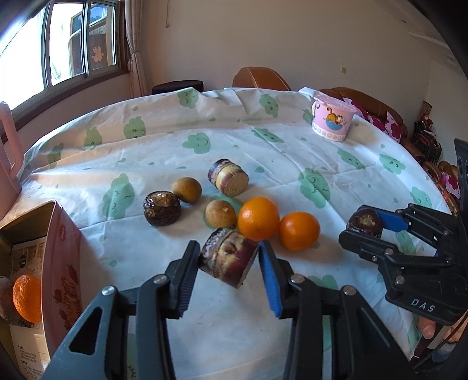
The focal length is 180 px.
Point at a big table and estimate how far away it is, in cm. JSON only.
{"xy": [263, 152], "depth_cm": 24.9}
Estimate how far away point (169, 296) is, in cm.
6.9
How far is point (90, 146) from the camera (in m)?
0.249
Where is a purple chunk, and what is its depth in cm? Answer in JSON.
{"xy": [228, 257], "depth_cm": 9.8}
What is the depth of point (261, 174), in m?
0.219
